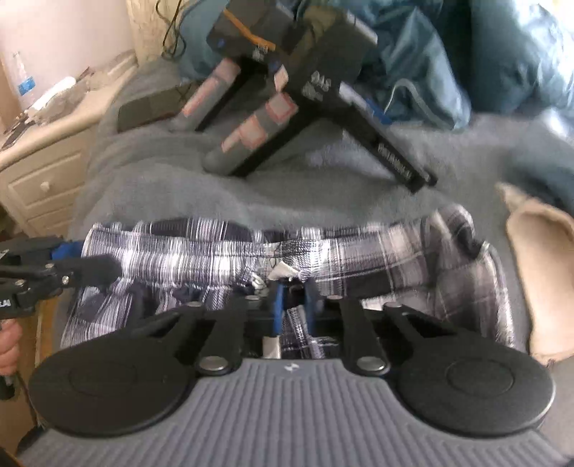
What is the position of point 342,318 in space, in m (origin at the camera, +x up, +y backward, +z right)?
(-0.029, -0.084, 0.016)

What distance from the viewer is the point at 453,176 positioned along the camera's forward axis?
25.0cm

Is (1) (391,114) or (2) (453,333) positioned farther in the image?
(1) (391,114)

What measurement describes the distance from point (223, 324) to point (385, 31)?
1.421 feet

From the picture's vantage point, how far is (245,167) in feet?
0.867

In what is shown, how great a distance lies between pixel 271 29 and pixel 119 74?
0.611 meters

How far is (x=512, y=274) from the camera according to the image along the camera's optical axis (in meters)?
0.176

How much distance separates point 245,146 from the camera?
253 mm

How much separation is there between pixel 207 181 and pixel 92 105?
514 millimetres

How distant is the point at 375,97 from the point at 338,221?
0.230 meters

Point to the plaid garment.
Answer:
(323, 248)

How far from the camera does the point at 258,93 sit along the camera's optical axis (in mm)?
356

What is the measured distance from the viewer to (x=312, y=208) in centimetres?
23.5

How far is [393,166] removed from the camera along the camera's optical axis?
8.57 inches

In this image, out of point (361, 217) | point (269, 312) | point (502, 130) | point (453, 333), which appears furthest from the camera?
point (502, 130)

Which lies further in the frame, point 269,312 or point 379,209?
point 379,209

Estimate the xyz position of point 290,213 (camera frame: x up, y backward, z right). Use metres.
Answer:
(0.015, -0.232, -0.002)

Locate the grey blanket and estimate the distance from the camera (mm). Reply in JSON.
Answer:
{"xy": [251, 194], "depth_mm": 247}

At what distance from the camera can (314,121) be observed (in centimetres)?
23.6
